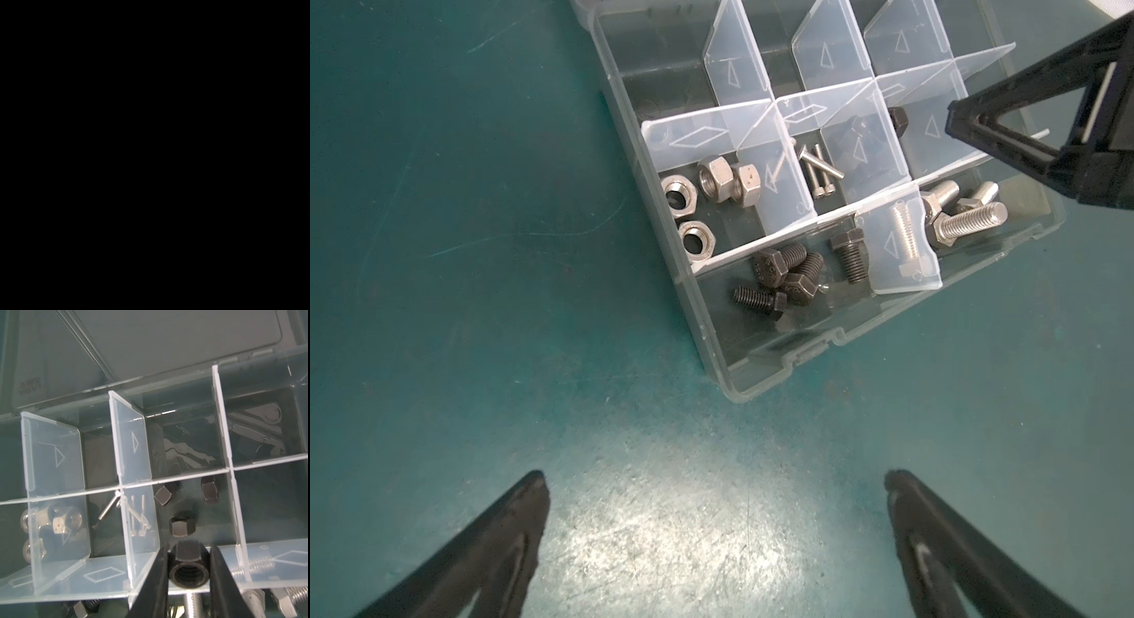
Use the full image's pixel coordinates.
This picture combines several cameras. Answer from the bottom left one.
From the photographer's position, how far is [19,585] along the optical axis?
0.169 meters

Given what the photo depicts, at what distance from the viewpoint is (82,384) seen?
0.204 m

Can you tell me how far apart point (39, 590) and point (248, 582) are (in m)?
0.143

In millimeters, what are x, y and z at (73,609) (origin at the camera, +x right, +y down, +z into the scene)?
(-70, 122, 178)

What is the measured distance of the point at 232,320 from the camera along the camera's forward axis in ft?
0.496

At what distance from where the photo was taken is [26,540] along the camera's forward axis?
20.9 cm

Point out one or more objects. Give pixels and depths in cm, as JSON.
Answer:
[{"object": "black nut", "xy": [188, 556], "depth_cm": 8.3}]

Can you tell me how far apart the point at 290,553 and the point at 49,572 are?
0.598 feet

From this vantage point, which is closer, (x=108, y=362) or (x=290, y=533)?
(x=290, y=533)

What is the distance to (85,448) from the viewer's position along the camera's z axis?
201 mm

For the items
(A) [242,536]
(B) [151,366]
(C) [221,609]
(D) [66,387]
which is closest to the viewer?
(C) [221,609]

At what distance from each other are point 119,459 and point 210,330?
0.146 meters

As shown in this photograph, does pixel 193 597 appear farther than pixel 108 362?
No

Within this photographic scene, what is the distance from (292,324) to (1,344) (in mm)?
333

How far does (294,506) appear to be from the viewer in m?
0.128

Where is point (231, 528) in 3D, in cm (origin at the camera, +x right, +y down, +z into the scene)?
(7.0, 5.5, 14.7)

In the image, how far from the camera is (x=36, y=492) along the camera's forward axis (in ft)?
0.496

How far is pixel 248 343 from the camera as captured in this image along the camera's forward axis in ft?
0.474
